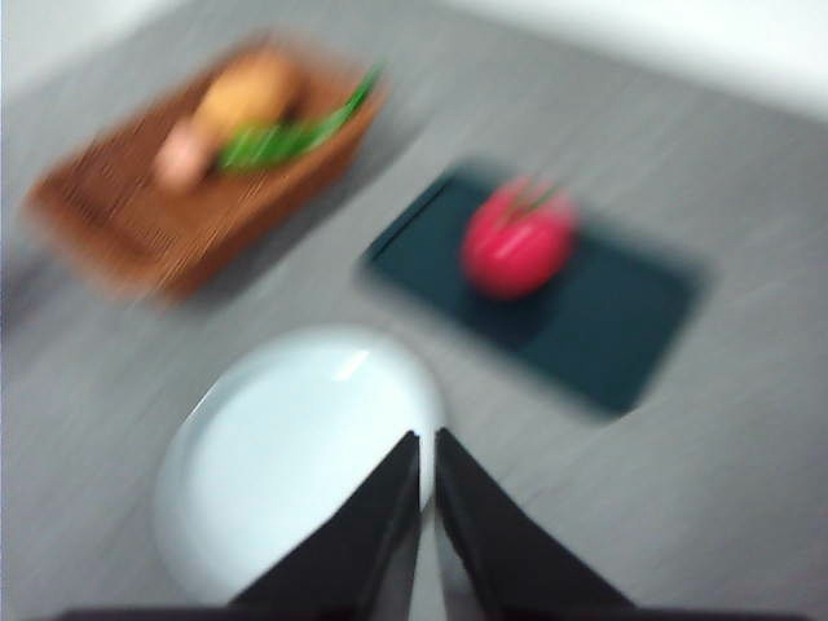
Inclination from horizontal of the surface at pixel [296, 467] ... 1°
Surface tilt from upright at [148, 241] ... 89°
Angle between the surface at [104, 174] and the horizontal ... 75°
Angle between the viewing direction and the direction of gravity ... 36°
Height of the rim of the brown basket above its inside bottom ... 6.1 cm
